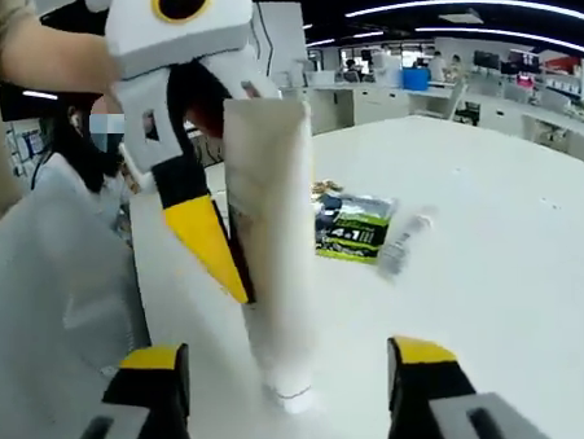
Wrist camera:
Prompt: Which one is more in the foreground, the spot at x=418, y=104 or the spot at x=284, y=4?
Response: The spot at x=418, y=104.

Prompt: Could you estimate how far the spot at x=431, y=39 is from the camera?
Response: Approximately 4.21 m.

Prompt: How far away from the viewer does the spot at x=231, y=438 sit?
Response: Approximately 0.14 m.

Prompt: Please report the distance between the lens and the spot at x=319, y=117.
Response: Approximately 3.77 m.

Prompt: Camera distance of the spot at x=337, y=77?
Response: Approximately 3.81 m.

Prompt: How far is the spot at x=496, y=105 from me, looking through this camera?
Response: Approximately 1.60 m.

